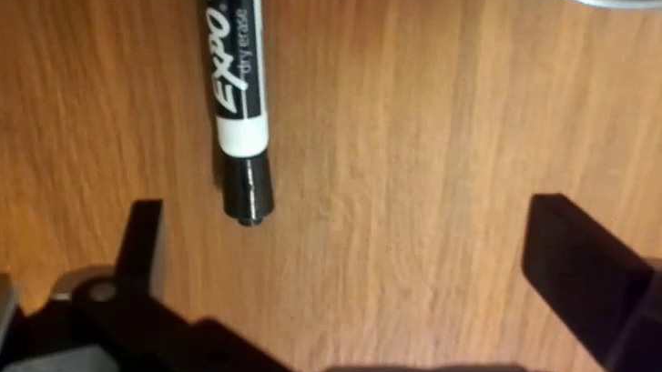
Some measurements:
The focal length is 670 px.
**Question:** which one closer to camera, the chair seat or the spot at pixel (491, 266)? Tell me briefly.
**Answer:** I don't see a chair seat.

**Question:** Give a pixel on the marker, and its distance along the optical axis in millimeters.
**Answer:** (233, 34), 197 mm

